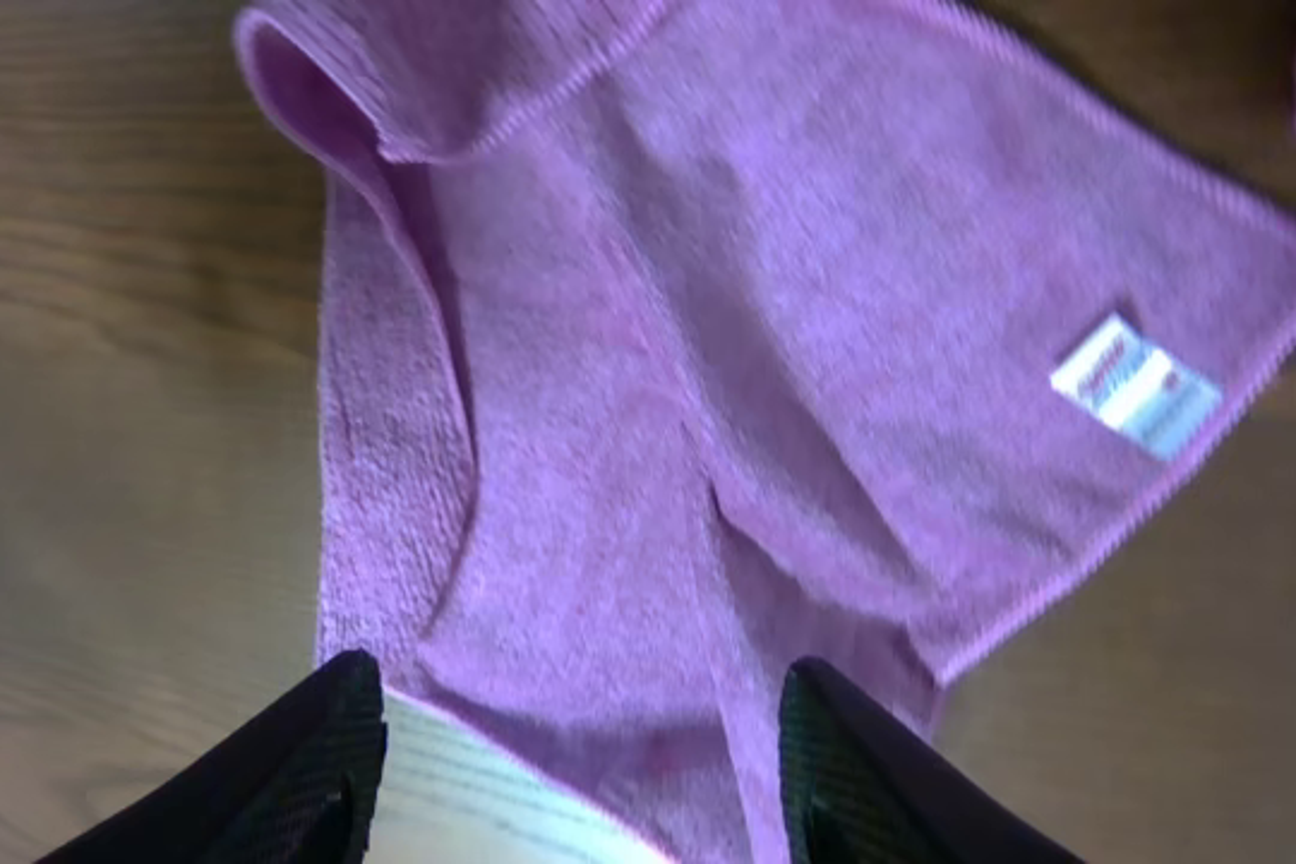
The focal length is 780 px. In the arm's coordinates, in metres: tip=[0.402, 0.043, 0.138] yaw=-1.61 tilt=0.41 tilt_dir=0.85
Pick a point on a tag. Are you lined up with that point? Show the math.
Tag: at (1136, 382)
Spot straight below the gripper: (735, 469)
Gap right in the image: about 0.098 m
Gap up in the image: about 0.029 m
Image right, in the arm's axes = (cos(yaw), sin(yaw)) = (cos(-1.61), sin(-1.61)) = (-0.039, -0.999)
Image up, in the arm's axes = (-sin(yaw), cos(yaw)) = (0.999, -0.039)
Move = gap right * image right + gap up * image up = 0.098 * (-0.039, -0.999) + 0.029 * (0.999, -0.039) = (0.025, -0.099) m
Target = tip + move = (0.402, 0.043) + (0.025, -0.099) = (0.427, -0.056) m
Length of the move = sqrt(0.025^2 + (-0.099)^2) = 0.102 m
Lined up (within 0.02 m)? 0.102 >= 0.02, so no
